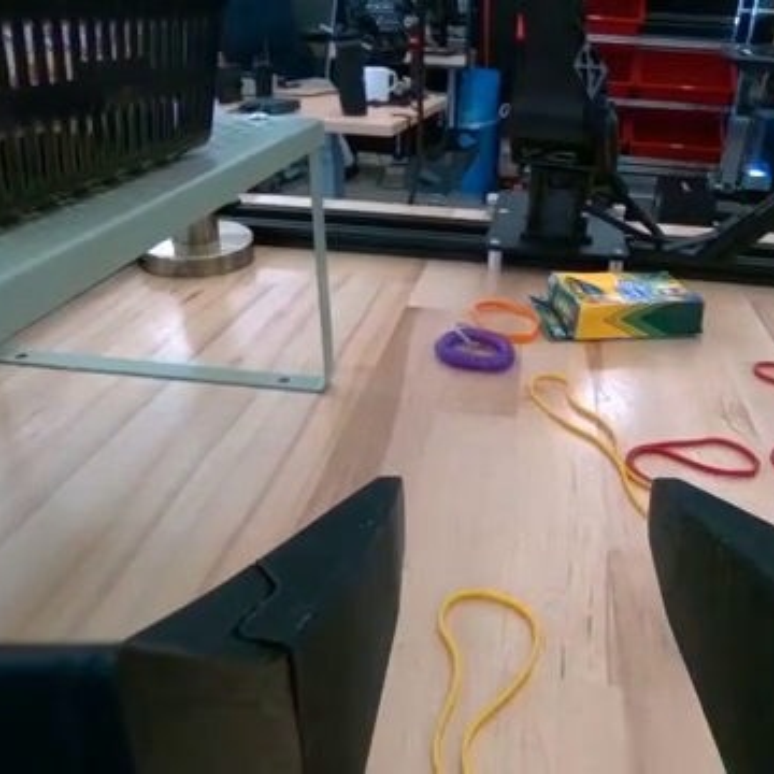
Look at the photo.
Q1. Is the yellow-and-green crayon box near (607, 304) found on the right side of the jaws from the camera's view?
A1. Yes

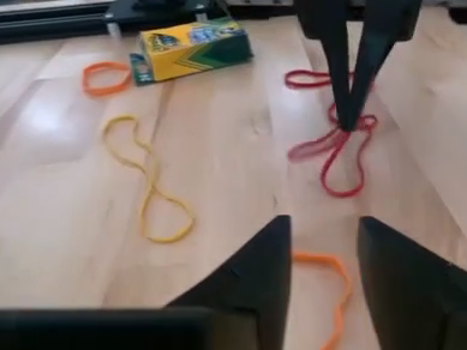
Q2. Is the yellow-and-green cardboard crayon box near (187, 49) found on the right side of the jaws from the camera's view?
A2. No

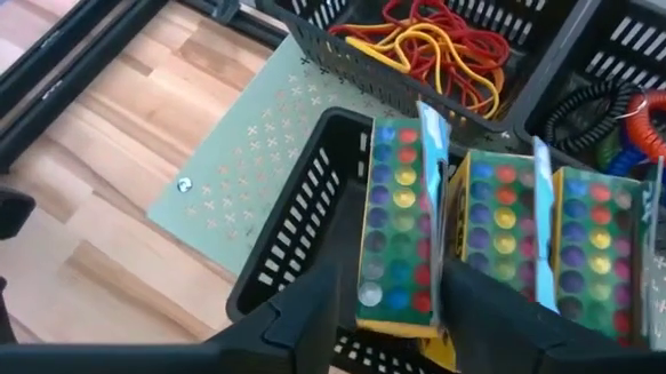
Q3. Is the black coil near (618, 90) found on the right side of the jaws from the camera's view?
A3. Yes

